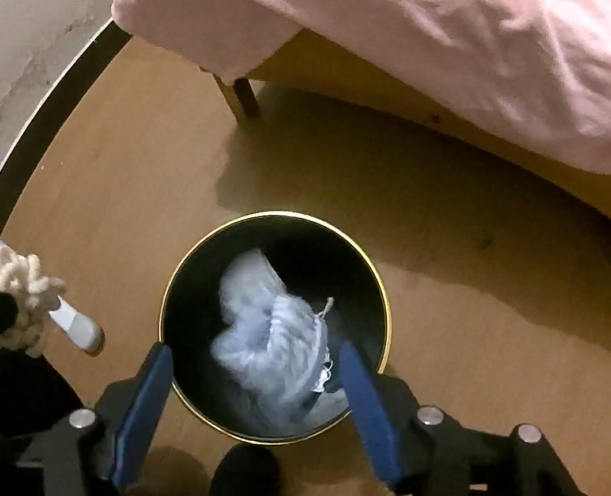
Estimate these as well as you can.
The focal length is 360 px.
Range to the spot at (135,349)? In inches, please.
23.1 inches.
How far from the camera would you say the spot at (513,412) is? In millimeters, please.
478 millimeters.
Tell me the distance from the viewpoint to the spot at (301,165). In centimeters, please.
66.4 centimeters.
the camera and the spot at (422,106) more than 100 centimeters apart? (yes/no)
No.
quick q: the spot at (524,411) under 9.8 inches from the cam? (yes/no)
No.
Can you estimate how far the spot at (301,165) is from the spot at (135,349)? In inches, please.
18.6 inches.
